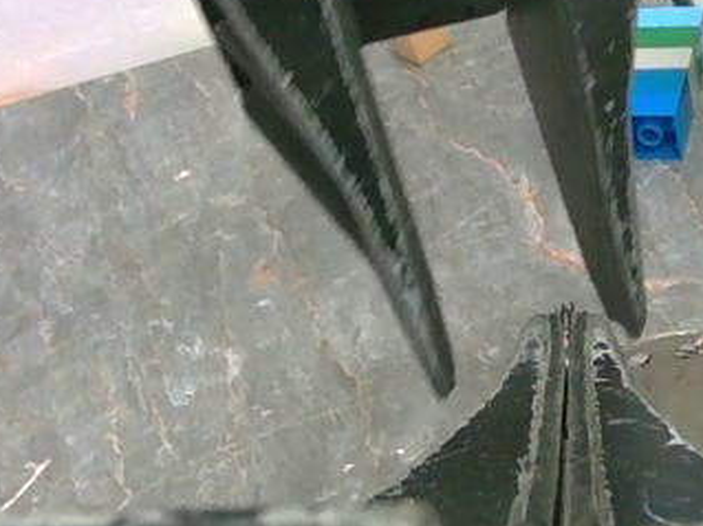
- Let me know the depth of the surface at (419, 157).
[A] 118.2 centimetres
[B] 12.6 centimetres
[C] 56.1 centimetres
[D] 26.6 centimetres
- C
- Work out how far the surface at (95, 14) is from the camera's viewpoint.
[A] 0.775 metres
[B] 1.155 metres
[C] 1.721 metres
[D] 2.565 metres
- A
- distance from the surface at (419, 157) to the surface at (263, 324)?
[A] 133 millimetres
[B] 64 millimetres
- A
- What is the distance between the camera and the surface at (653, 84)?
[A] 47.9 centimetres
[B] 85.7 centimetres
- A
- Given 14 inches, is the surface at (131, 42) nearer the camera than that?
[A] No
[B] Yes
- A
